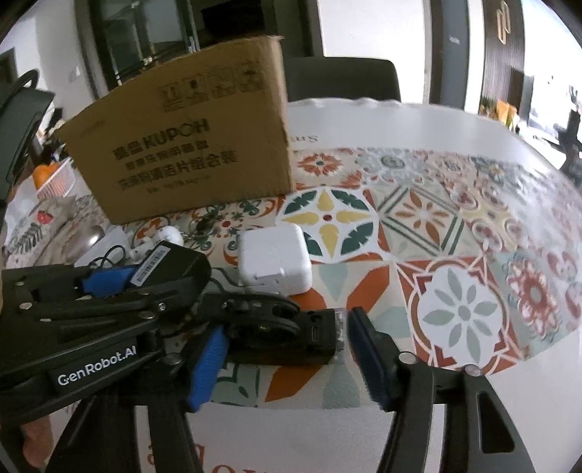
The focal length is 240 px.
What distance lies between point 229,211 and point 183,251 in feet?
0.272

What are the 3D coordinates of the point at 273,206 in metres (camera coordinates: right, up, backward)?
(-0.016, 0.029, -0.222)

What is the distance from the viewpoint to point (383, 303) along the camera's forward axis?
14.0 centimetres

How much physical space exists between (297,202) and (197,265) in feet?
0.372

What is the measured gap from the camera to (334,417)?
9.6cm

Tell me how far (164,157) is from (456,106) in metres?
3.309

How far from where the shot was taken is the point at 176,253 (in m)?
0.149

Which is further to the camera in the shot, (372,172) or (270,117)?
(372,172)

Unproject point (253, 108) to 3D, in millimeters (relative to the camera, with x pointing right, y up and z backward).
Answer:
(-29, 98, -162)

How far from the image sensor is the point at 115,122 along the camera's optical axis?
0.487 ft

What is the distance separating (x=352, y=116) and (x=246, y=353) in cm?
43.1

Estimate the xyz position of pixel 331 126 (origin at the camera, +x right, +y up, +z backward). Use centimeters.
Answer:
(6.7, 18.3, -36.2)

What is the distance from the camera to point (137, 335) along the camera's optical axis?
2.62 inches

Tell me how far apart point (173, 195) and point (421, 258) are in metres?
0.233

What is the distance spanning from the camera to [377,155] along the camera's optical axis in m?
0.278

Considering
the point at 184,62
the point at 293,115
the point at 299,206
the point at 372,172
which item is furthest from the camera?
the point at 293,115

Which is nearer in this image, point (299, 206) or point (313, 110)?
point (299, 206)

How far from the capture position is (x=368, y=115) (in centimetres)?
40.0

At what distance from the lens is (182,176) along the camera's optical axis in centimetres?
20.2

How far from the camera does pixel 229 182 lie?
214mm

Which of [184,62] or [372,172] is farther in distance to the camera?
[372,172]

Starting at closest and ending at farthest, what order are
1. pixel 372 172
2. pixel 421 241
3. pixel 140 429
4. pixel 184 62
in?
1. pixel 140 429
2. pixel 184 62
3. pixel 421 241
4. pixel 372 172

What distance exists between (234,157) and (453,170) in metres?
0.261
